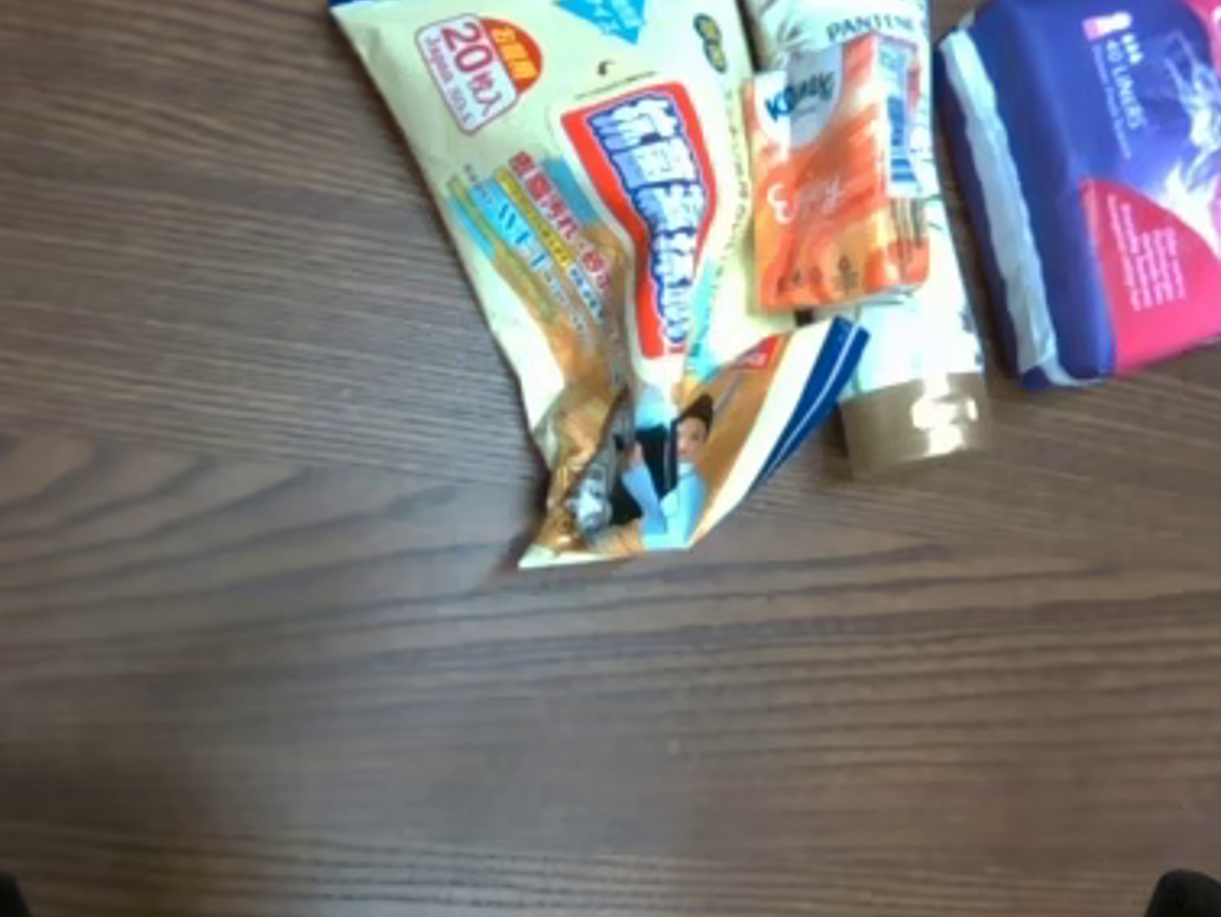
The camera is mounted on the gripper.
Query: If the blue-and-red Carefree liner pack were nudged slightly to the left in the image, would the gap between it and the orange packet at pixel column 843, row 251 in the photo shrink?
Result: Yes
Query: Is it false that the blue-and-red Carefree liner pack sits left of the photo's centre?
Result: Yes
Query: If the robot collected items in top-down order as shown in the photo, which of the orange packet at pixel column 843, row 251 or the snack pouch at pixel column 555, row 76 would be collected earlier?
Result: The snack pouch
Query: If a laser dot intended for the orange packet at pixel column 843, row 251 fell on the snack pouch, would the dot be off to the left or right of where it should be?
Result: Left
